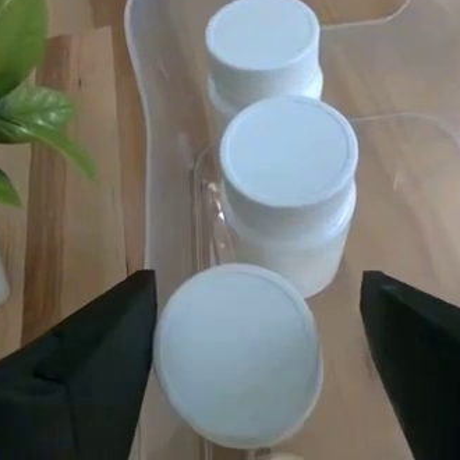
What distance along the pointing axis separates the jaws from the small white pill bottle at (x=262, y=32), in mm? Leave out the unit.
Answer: 55
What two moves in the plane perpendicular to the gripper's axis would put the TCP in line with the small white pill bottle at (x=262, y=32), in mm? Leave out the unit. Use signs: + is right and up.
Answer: (2, 58)
